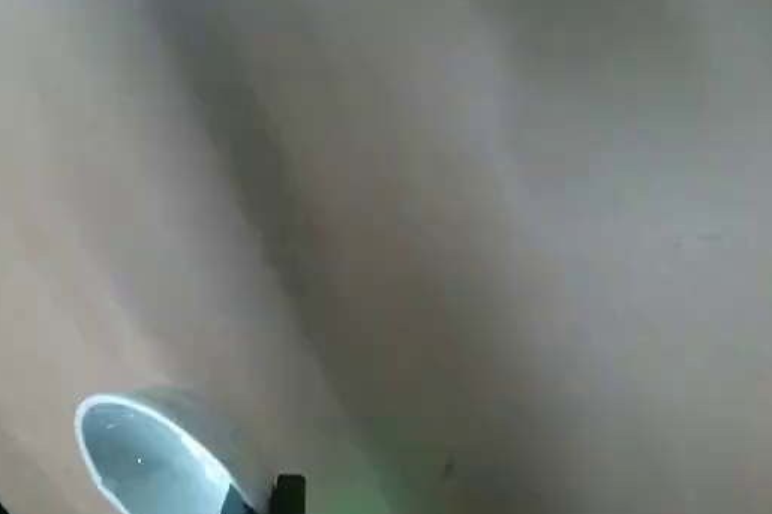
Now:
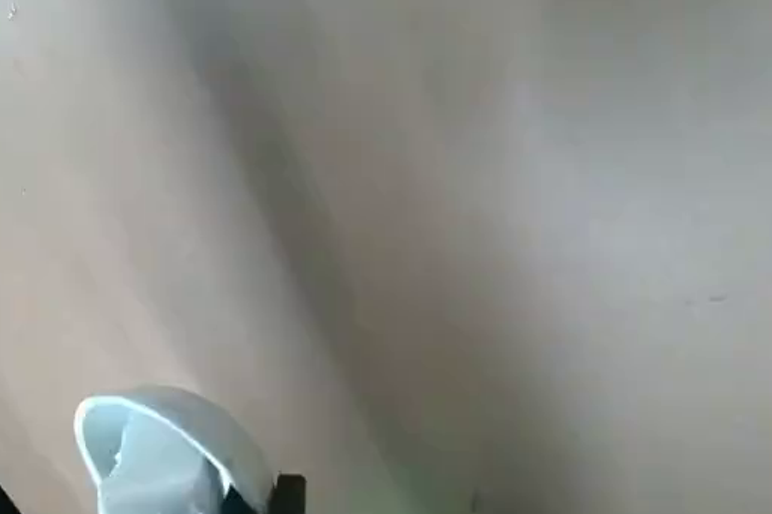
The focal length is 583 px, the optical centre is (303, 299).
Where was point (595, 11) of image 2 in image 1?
out of view
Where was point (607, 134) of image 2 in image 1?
[593, 50]
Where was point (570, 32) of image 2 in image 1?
out of view
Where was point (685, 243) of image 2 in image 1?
[675, 175]
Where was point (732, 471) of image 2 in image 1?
[715, 426]
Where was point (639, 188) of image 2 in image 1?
[626, 112]
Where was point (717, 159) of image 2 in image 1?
[714, 75]
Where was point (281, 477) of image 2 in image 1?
on the gripper
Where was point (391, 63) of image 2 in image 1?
out of view
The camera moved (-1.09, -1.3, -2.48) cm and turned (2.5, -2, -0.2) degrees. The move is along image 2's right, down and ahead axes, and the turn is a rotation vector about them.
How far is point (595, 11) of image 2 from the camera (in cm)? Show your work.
In image 1: out of view, so can't triangulate
Estimated depth ≈ 20.6 cm
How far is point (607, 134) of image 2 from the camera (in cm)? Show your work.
In image 1: (593, 50)
Lens distortion: small
Without the rotation = (593, 50) rotated by (-2.5, 2, 0.2) degrees = (614, 76)
Shift in y = 76 - 134 = -58 px
Pixels from centre = 76 - 299 = -223 px
Depth = (focal length × move down - pixels from centre × move ahead) / shift = (583 × (-1.3) - (-223) × (-2.48)) / (-58) = (-757.9 - 553.04) / (-58) = -1310.94 / (-58) = 22.6 cm
